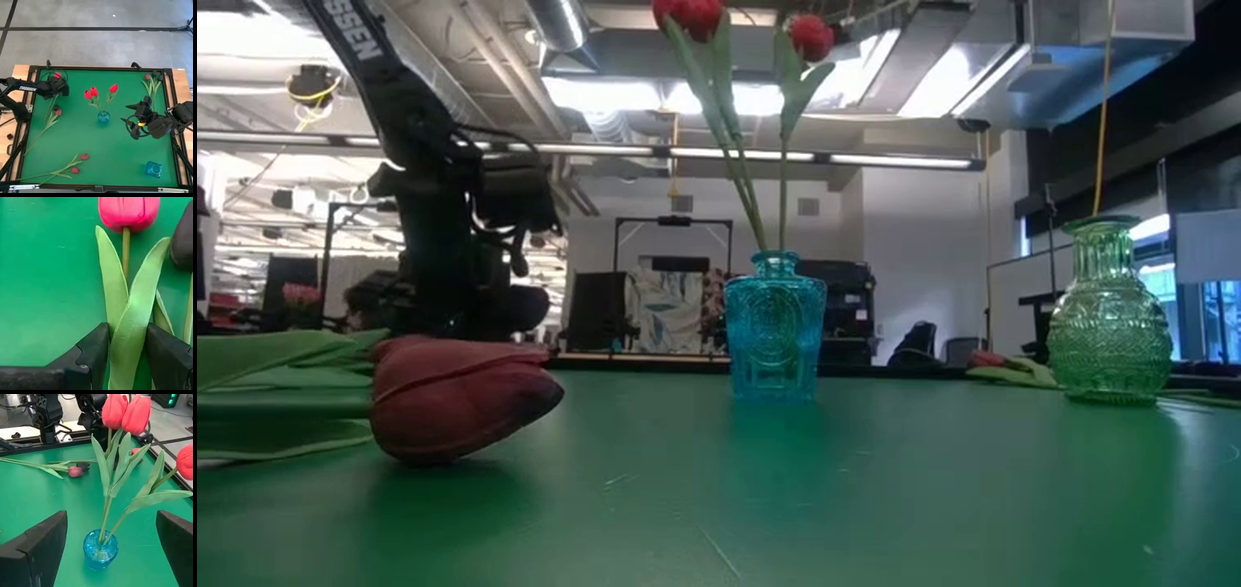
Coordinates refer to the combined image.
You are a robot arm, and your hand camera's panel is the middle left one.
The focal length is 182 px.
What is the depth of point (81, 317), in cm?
11.7
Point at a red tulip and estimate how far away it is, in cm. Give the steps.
Pixel: (129, 210)
Endpoints: (100, 214), (156, 214)
Apparent size = 156 − 100 = 56 px
Real size ≈ 3.5 cm
Depth = focal length × real size / apparent size = 182 × 3.5 / 56 = 11.4 cm
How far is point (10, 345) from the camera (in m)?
0.118
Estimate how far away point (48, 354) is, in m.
0.113
